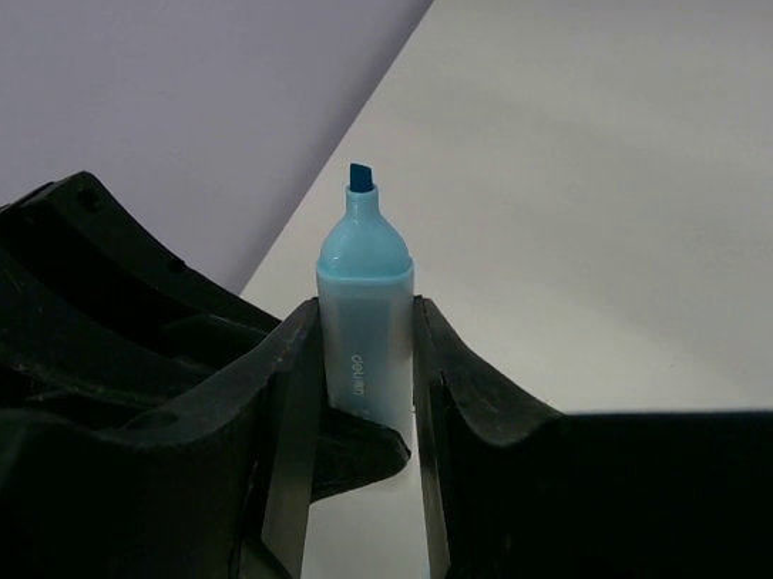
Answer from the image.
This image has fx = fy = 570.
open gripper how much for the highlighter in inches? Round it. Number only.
1
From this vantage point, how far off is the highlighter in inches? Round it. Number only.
5
